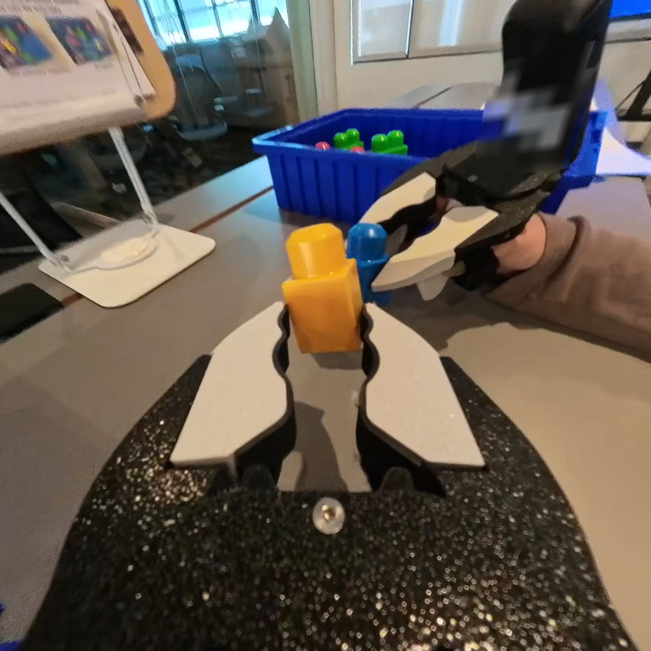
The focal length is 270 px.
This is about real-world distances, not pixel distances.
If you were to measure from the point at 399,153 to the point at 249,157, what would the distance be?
356.5cm

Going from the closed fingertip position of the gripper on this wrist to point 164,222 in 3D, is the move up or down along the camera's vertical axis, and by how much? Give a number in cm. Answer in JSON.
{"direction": "up", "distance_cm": 17.2}

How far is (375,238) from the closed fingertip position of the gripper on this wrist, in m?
0.07

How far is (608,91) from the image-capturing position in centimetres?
251.5

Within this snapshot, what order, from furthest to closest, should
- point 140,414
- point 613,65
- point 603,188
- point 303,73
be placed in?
point 303,73
point 613,65
point 603,188
point 140,414

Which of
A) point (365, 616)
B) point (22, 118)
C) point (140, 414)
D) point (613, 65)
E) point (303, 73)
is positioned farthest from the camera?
point (303, 73)

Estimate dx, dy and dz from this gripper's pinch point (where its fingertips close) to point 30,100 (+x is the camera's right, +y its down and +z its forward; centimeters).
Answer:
(-29.2, -21.4, 12.6)

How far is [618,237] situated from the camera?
21.1 centimetres

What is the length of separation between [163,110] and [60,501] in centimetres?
44.5

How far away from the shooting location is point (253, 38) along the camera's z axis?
3.16 m

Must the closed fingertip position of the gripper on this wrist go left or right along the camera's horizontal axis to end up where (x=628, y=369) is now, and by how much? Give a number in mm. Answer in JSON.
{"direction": "right", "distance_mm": 237}

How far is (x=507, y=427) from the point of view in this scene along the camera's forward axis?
0.07 meters

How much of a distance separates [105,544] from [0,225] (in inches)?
66.82

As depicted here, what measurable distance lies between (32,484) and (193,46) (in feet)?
14.90

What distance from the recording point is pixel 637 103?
172.5 cm

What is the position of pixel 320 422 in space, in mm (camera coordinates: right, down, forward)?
(-4, 72, 203)

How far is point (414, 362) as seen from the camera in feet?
0.30

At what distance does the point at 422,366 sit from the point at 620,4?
2.80m

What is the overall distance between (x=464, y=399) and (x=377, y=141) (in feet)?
1.57

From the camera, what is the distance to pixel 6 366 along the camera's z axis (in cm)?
26.6

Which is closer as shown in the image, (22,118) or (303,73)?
(22,118)

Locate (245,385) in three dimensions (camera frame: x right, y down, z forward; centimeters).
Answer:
(-2.4, 1.8, 8.2)

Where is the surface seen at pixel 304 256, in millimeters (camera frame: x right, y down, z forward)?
(-9, -30, 120)

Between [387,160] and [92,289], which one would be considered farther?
[92,289]

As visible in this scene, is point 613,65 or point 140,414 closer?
point 140,414

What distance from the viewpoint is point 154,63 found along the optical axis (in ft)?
1.14

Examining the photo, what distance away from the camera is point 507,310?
0.874ft
